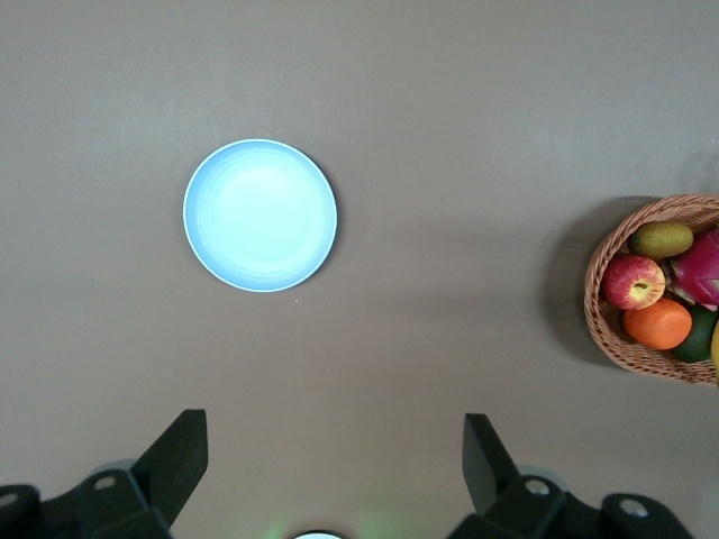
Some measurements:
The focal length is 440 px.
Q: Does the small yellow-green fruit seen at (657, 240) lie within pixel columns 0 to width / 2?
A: no
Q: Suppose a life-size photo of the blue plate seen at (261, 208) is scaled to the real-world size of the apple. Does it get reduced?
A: yes
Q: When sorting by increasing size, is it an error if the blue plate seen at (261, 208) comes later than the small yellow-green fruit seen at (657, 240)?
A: no
